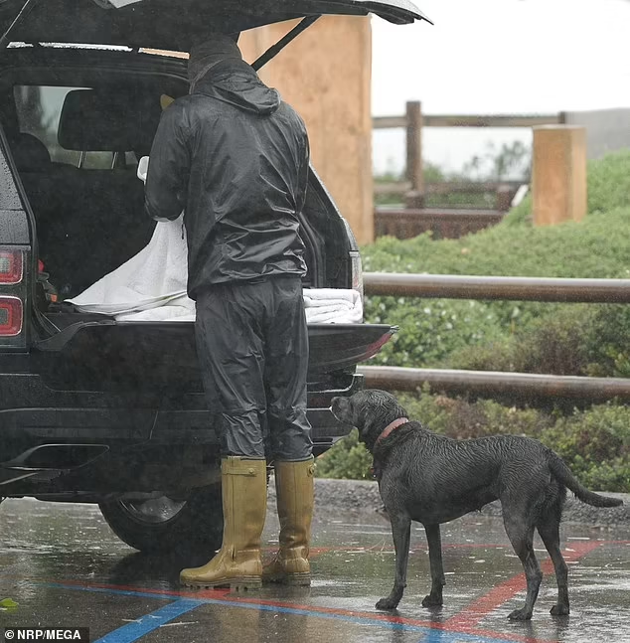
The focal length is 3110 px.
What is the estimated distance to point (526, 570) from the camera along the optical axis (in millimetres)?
11148

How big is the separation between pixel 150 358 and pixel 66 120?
2.93 metres

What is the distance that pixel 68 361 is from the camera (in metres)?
11.4

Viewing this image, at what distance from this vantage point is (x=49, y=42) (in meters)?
14.2

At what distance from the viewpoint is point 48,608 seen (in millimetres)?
11383

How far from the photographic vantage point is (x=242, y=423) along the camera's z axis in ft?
38.9

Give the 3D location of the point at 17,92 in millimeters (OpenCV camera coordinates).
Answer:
(-1359, -1044, 14180)

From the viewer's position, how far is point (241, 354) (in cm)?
1190

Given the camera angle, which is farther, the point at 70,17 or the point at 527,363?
the point at 527,363

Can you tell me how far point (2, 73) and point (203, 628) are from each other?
3518mm

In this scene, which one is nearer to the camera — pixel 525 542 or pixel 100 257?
pixel 525 542

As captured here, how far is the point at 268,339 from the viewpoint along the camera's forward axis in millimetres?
12117

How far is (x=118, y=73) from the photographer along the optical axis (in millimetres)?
13719

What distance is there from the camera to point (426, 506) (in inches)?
453

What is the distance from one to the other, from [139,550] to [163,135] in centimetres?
301

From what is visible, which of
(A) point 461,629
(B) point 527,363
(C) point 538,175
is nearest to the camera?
(A) point 461,629

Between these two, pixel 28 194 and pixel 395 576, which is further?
pixel 28 194

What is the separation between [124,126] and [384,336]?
240 cm

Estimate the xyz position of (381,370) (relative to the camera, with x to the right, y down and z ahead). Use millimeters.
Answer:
(384, 283, 18062)

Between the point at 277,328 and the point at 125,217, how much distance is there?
2.61 metres

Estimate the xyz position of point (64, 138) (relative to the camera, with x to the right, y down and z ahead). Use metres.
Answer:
(-1.16, -0.84, 14.34)

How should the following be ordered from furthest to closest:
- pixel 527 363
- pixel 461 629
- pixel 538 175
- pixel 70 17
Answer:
pixel 538 175 → pixel 527 363 → pixel 70 17 → pixel 461 629

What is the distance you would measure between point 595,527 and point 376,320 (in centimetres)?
392
